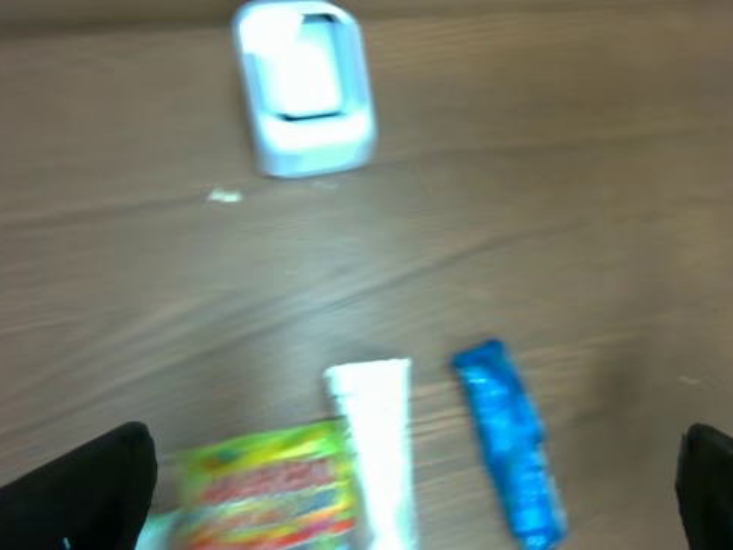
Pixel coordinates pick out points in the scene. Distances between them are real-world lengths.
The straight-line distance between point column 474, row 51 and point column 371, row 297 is 29.7 centimetres.
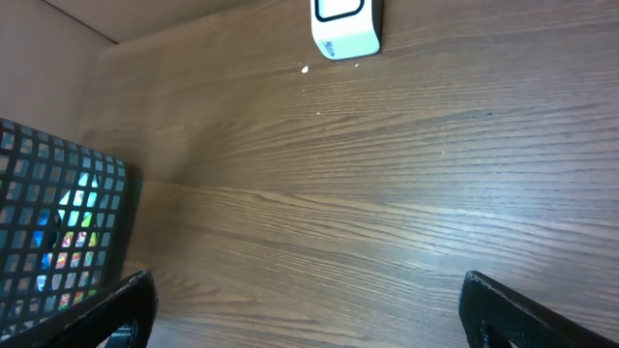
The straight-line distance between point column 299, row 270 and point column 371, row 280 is 10.6 centimetres.
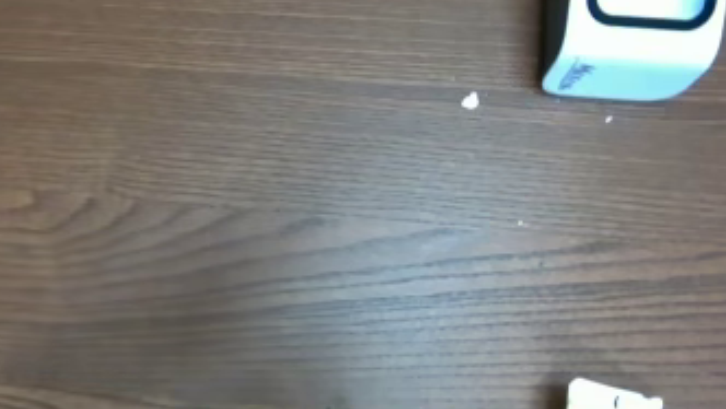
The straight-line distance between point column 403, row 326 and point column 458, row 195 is 9.1 centimetres.
